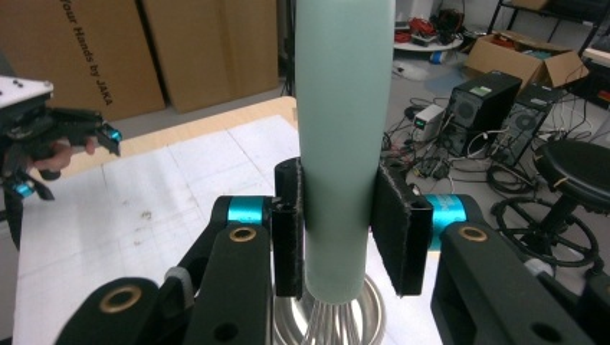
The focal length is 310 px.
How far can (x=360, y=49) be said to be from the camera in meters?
0.072

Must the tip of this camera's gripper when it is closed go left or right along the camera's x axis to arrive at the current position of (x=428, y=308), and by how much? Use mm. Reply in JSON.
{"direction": "right", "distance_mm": 147}

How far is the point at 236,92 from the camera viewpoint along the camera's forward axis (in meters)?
2.174

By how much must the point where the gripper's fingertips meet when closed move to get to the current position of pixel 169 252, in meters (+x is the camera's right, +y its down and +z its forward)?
(-0.206, 0.110, 0.341)

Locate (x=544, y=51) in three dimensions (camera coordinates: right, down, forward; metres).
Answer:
(1.712, -0.866, 2.217)

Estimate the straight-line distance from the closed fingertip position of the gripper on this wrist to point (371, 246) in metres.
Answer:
0.380

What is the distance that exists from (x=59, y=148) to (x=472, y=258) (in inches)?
21.00

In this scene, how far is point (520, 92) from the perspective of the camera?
1.662 meters

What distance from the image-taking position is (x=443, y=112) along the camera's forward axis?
1.765m

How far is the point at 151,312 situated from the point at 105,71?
211.9 centimetres

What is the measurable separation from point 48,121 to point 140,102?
175.0 centimetres

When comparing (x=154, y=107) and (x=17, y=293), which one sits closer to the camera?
(x=17, y=293)

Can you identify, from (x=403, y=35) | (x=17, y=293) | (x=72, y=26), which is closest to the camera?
(x=17, y=293)

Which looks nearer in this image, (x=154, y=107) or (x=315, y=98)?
(x=315, y=98)

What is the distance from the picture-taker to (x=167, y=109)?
206.0cm

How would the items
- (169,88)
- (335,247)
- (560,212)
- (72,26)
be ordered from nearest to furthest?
(335,247) < (560,212) < (72,26) < (169,88)

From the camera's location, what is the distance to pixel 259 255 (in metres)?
0.062

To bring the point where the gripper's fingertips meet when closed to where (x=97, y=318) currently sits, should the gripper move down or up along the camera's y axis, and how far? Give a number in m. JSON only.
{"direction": "down", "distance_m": 0.016}

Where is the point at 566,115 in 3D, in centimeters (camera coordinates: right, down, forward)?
(171.8, -37.1, 204.1)

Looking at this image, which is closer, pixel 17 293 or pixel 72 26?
pixel 17 293

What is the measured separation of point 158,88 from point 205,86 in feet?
0.924

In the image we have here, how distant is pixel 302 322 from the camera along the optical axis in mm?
374

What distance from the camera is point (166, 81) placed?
6.293ft

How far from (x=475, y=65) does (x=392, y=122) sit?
102.4 cm

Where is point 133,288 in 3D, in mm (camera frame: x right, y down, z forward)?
(-30, 20, 54)

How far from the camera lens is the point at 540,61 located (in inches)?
78.73

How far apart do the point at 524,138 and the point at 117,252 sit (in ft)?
5.721
